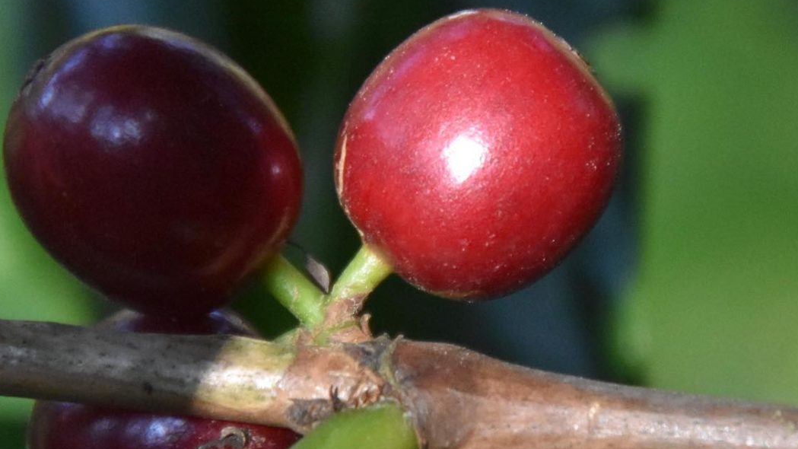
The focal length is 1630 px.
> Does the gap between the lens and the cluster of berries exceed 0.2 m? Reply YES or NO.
NO
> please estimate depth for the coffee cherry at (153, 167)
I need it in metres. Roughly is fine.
0.08 m
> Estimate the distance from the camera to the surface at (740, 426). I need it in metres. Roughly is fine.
0.07 m
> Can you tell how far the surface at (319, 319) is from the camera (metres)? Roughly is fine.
0.08 m
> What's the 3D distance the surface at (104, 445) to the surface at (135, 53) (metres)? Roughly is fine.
0.02 m
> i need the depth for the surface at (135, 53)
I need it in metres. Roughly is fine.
0.08 m
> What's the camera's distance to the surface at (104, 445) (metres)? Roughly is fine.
0.08 m
